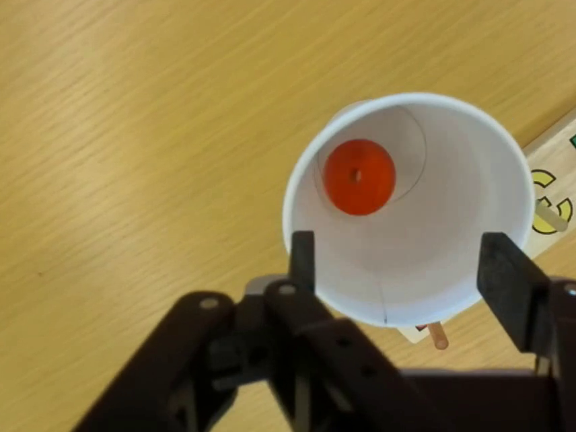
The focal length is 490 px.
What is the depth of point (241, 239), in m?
0.297
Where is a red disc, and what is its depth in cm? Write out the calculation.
Pixel: (371, 191)
Edge pixels: (359, 139), (359, 215)
Apparent size = 215 − 139 = 76 px
Physical size ≈ 3.9 cm
Depth = focal length × physical size ÷ apparent size = 490 × 3.9 ÷ 76 = 25.1 cm
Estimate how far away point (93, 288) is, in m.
0.308
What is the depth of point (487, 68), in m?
0.267
